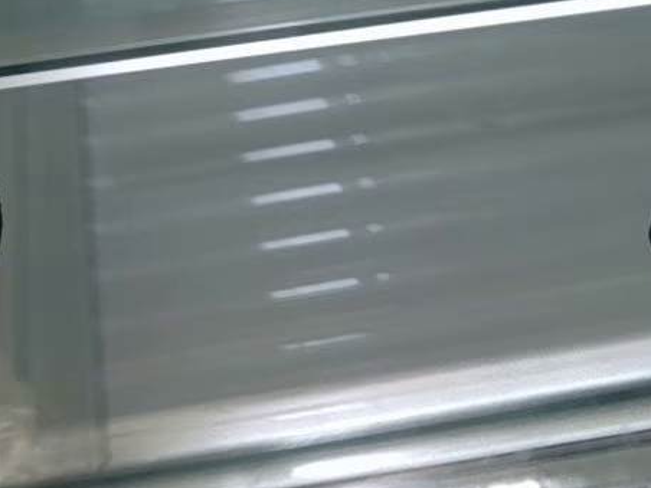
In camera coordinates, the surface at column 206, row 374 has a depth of 36 cm.
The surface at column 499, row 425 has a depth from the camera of 40 cm.
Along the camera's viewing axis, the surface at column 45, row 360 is 35 cm out.
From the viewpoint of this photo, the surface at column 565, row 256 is 37 cm away.
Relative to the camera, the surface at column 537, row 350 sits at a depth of 37 cm.
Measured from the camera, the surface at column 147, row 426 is 36 cm away.
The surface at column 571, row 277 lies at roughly 37 cm from the camera.
